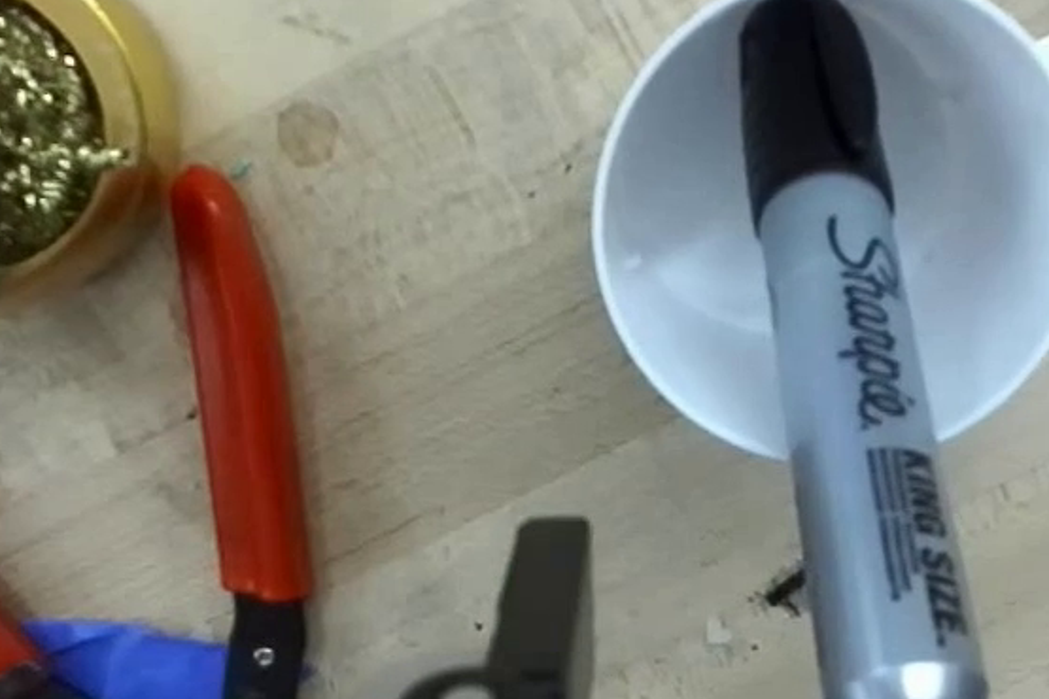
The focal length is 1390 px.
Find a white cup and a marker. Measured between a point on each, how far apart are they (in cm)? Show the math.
White cup: pixel (991, 91), depth ≈ 20.9 cm
Marker: pixel (881, 560), depth ≈ 17.5 cm
Difference in the image plane ≈ 7.1 cm
Depth difference = 20.9 - 17.5 = 3.4 cm
Distance = √(difference in the image plane² + depth difference²) = √(7.1² + 3.4²) = 7.9 cm
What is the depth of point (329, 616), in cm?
30.0
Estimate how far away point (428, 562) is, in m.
0.298
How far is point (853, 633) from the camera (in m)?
0.172
